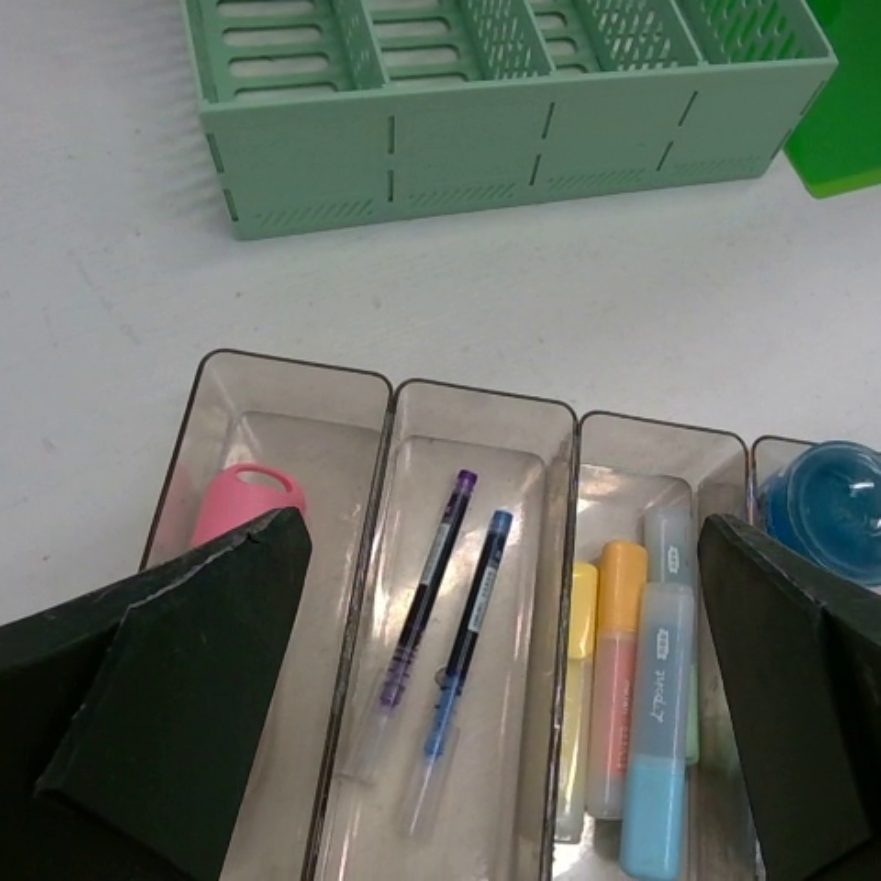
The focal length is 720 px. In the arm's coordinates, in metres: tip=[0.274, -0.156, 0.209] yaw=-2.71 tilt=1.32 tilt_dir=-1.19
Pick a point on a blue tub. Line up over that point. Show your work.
Blue tub: pixel (843, 505)
Spot straight below the gripper: (435, 660)
Gap right in the image ≈ 0.160 m
Gap up in the image ≈ 0.056 m
Image right, in the arm's axes = (cos(yaw), sin(yaw)) = (cos(-2.71), sin(-2.71)) = (-0.908, -0.418)
Image up, in the arm's axes = (-sin(yaw), cos(yaw)) = (0.418, -0.908)
Move = gap right × image right + gap up × image up = 0.160 × (-0.908, -0.418) + 0.056 × (0.418, -0.908) = (-0.122, -0.118) m
Target = tip + move = (0.274, -0.156) + (-0.122, -0.118) = (0.152, -0.274) m
Distance to move = √((-0.122)² + (-0.118)²) = 0.170 m
Lined up already (within 0.02 m)? 0.170 ≥ 0.02, so no
